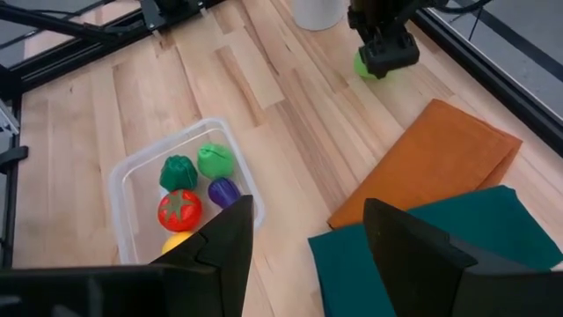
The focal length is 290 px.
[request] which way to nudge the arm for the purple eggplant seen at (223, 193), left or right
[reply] left
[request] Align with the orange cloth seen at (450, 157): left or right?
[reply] right
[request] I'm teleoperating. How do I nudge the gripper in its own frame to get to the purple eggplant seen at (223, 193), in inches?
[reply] 3.2 inches left, 4.3 inches down, 9.0 inches forward
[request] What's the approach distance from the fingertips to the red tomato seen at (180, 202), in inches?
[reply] 8.5 inches
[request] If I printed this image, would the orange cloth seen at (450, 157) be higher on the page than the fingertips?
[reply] yes
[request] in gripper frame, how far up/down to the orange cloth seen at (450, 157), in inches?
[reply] 2.5 inches down
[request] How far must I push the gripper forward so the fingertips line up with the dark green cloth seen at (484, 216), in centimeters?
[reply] 17.3 centimeters
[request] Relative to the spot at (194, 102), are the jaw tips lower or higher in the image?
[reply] lower
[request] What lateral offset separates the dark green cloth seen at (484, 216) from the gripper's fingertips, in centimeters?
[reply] 21.3 centimeters right
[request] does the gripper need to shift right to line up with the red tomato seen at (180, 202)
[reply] no
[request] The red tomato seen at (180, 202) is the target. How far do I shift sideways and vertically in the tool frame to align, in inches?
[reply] 5.2 inches left, 4.6 inches down
